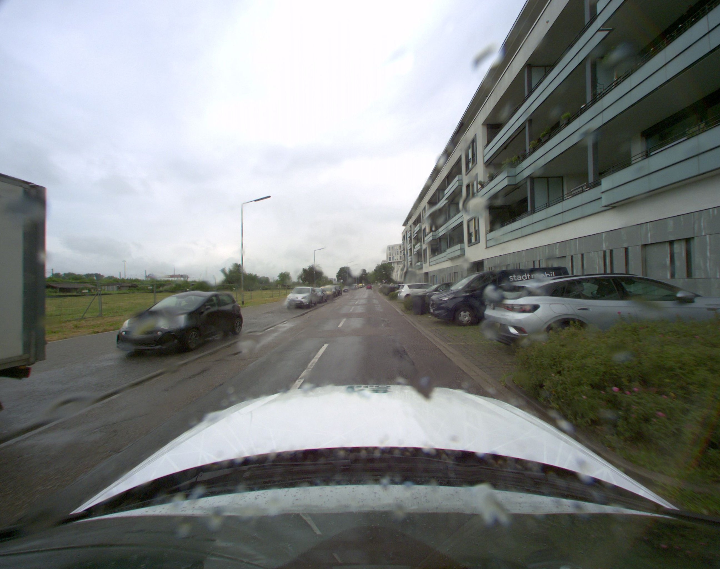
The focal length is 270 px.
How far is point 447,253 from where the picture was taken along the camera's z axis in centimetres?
3196

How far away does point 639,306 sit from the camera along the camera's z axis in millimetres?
4728

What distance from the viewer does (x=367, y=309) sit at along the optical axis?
1787cm

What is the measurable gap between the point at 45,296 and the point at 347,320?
9.43 metres

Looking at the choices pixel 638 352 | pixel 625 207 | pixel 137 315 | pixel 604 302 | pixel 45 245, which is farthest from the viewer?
pixel 625 207

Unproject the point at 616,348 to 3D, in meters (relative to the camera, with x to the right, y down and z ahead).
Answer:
(2.73, 0.70, 2.92)

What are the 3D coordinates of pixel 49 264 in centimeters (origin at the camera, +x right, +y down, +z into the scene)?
(-406, -24, 347)

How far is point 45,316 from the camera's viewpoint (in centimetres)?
347

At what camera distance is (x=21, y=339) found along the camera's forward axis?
3.27 metres

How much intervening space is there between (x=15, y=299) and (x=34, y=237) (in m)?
0.78

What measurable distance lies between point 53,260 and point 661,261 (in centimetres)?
1544

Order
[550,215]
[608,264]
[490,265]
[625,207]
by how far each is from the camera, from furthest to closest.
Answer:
[490,265]
[550,215]
[608,264]
[625,207]

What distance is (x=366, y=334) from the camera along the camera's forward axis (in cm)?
841

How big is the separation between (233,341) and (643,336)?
354 inches

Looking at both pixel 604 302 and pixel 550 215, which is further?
pixel 550 215

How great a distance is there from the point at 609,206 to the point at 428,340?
964 centimetres

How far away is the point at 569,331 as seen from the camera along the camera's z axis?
3.77 m

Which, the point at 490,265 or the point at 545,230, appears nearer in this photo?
the point at 545,230

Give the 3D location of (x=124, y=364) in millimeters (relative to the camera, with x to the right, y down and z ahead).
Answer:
(-5403, 1808, 6063)

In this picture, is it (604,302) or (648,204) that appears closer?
(604,302)

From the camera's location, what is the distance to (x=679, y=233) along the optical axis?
855 centimetres

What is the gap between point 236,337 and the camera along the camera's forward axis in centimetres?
912

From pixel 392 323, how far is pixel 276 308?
485 inches
